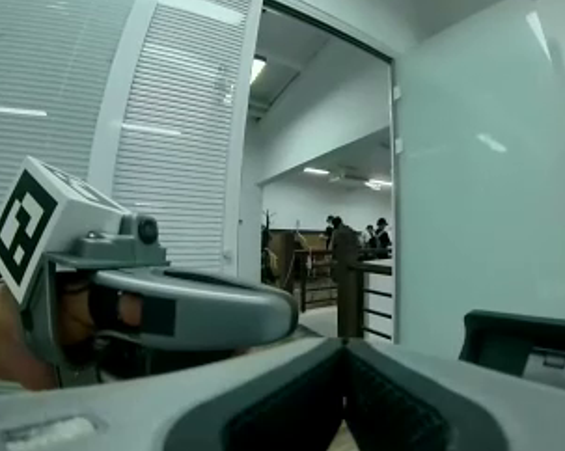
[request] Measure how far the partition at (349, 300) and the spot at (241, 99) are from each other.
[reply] About 2.11 m apart.
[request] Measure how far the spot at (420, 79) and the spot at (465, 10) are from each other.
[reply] About 0.99 m apart.
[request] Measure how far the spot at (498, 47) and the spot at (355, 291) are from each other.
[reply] About 2.27 m apart.
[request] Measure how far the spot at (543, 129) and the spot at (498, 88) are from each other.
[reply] About 0.31 m apart.
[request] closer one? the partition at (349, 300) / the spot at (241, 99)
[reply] I'd say the spot at (241, 99).
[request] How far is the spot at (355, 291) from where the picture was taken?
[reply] Approximately 2.60 m.
